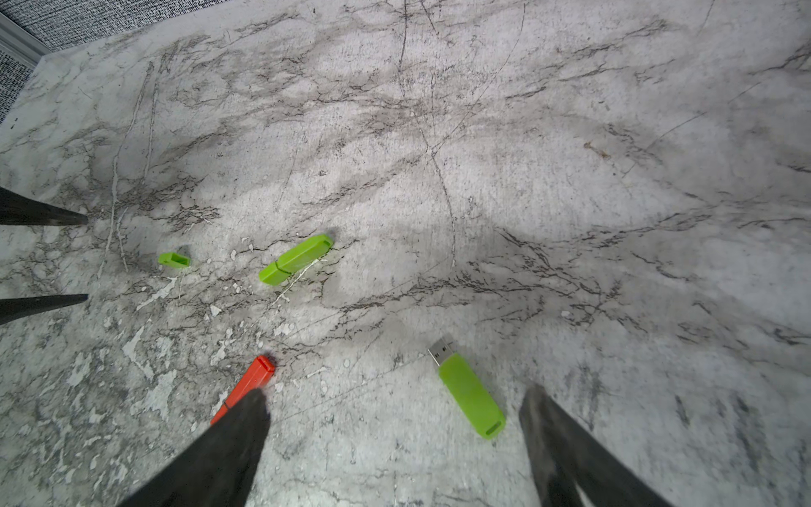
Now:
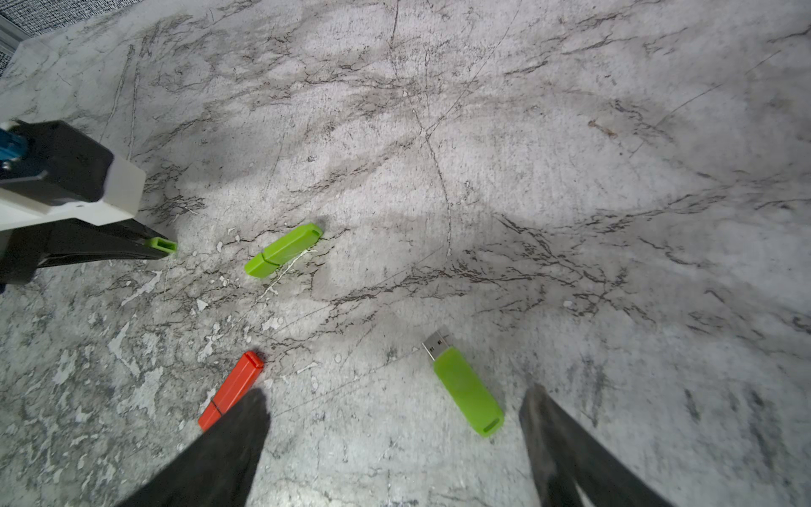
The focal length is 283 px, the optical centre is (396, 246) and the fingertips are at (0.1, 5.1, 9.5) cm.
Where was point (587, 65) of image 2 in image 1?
[583, 91]
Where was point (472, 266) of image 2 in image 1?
[475, 277]
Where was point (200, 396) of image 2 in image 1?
[212, 398]
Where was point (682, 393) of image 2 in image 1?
[673, 399]
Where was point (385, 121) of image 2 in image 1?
[394, 139]
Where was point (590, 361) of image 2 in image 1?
[586, 368]
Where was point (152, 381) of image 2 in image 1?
[165, 383]
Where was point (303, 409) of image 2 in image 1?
[312, 412]
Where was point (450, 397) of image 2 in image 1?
[454, 401]
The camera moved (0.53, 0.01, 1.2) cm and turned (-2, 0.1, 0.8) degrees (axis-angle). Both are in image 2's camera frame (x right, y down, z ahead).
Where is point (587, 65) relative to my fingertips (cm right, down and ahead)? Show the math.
Same point in image 1: (583, 91)
Lens distortion: small
Without the rotation = (583, 91) rotated by (2, -0.1, -0.8) degrees = (584, 75)
Disparity in y = 75 − 65 = 10 px
Pixels from centre = 75 − 246 = -171 px
Depth = (focal length × move down − pixels from centre × move ahead) ÷ disparity = (283 × 0.01 − (-171) × 1.2) ÷ 10 = (2.83 − (-205.2)) ÷ 10 = 208.03 ÷ 10 = 20.8 cm
Right of the camera ≈ 14.1 cm
Down from the camera ≈ -12.4 cm
From the fingertips = (right, down, depth) − fingertips = (14.1, -12.4, 20.8) − (0.1, 5.1, 9.5) = (14.0, -17.5, 11.3) cm
Would closing now pinch that exact spot? no
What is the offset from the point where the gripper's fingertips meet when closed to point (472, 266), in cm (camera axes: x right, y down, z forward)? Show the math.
Same point in image 1: (475, 277)
Lens distortion: small
Without the rotation = (475, 277) rotated by (2, -0.1, -0.8) degrees = (475, 266)
Disparity in x = 475 − 472 = 3 px, too small to triangulate
Estimated depth ≈ 19.0 cm
Right of the camera = (x − centre x) × depth ÷ focal length = (472 − 396) × 19.0 ÷ 283 = 5.1 cm
Down from the camera = (y − centre y) × depth ÷ focal length = (266 − 246) × 19.0 ÷ 283 = 1.3 cm
From the fingertips = (right, down, depth) − fingertips = (5.1, 1.3, 19.0) − (0.1, 5.1, 9.5) = (5.0, -3.8, 9.5) cm
Would closing now pinch that exact spot? no
